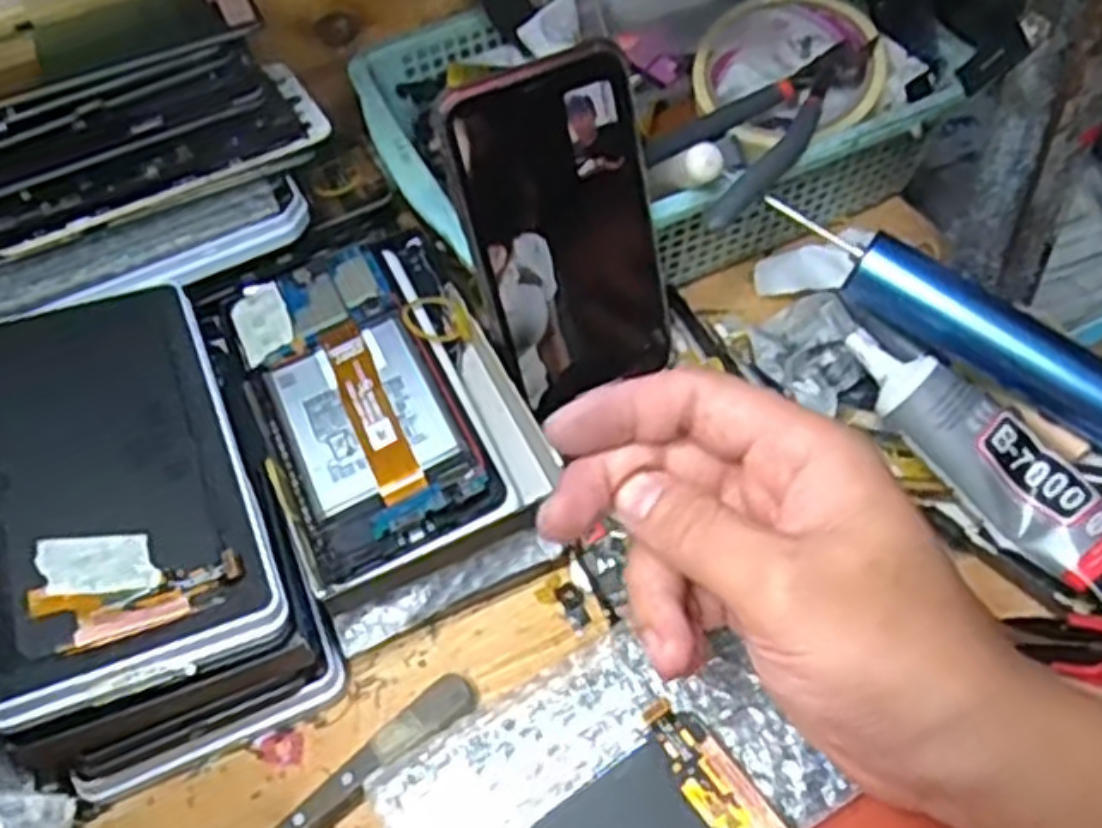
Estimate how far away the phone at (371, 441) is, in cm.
41.5
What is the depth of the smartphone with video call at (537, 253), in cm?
41.0
